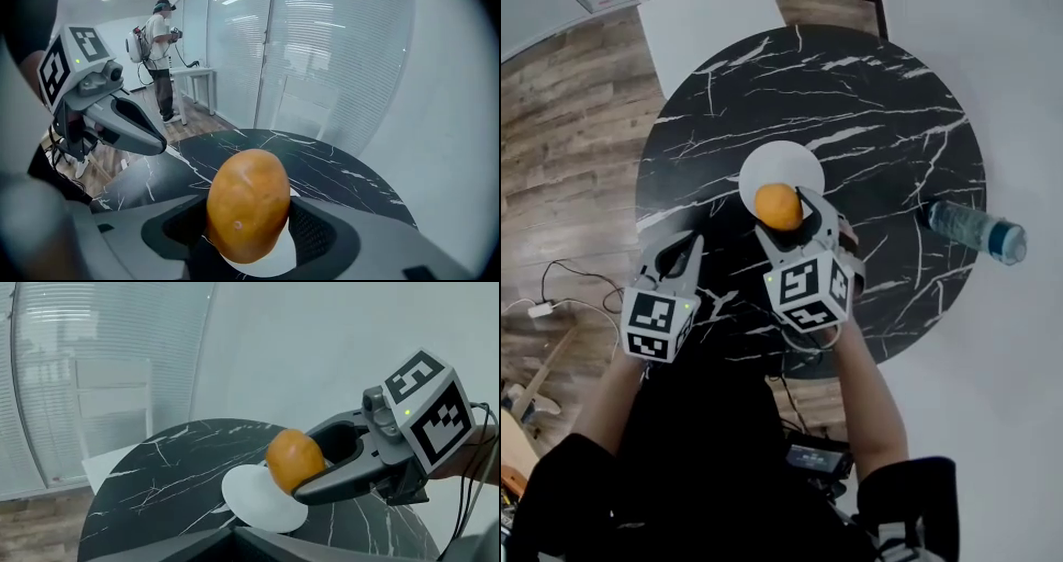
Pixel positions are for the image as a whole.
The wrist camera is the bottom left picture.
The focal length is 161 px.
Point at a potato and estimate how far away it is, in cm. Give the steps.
Location: (294, 459)
Edges: (271, 475), (315, 441)
Span in the image = sqrt((315 - 271)^2 + (475 - 441)^2) = 56 px
Real span ≈ 6.4 cm
Distance from the camera = focal length * real span / span in the image = 161 * 6.4 / 56 = 18.4 cm
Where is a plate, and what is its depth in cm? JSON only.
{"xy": [255, 497], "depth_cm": 26.5}
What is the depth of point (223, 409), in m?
1.04
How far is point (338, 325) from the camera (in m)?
0.53
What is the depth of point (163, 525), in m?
0.18
